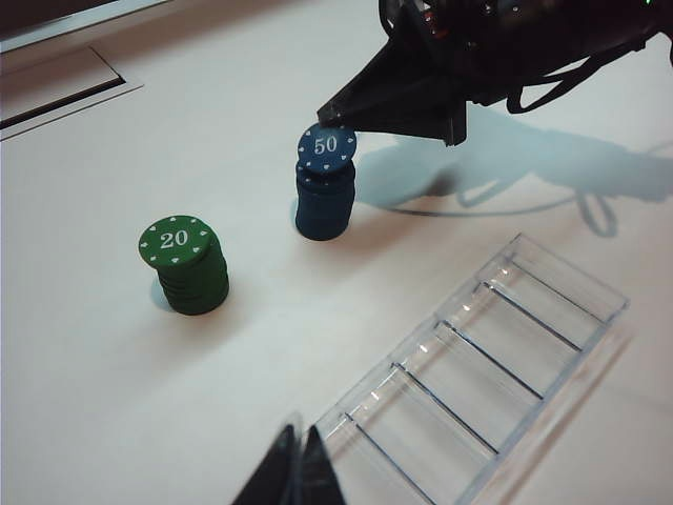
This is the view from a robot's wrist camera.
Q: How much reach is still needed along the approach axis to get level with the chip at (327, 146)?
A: approx. 8.9 inches
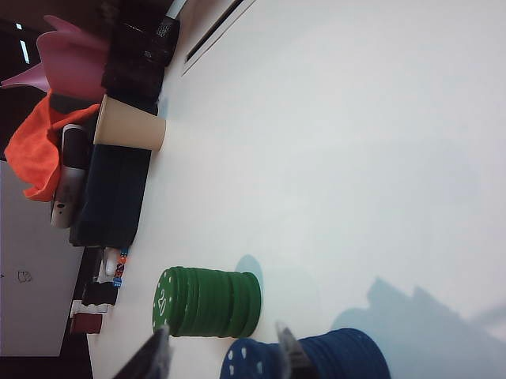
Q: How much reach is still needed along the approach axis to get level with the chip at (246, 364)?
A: approx. 0.4 inches
